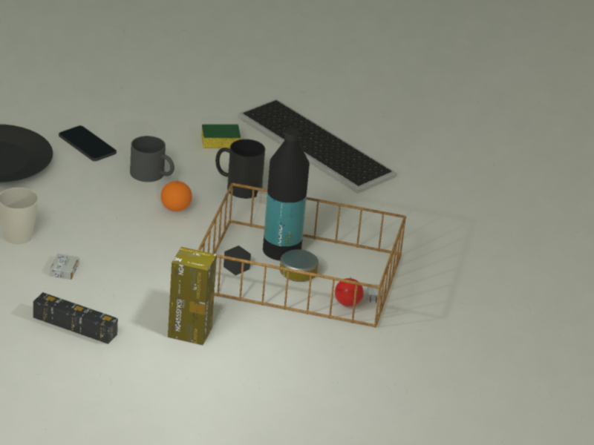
Q1. What distance is there between the block near <237, 265> and the box near <64, 266>?
A1. about 0.38 m

Q2. Camera-to-phone near <87, 143> range?
A2. about 5.02 m

Q3. Distance, the can near <299, 263> to the phone near <87, 143>?
A3. about 0.71 m

Q4. How far is the block near <237, 265> from where the picture was taken?
A4. about 4.60 m

Q5. For this image, is the can near <299, 263> less than 3 m away from the camera? Write 1 for yes and 0 for no.
A5. 0

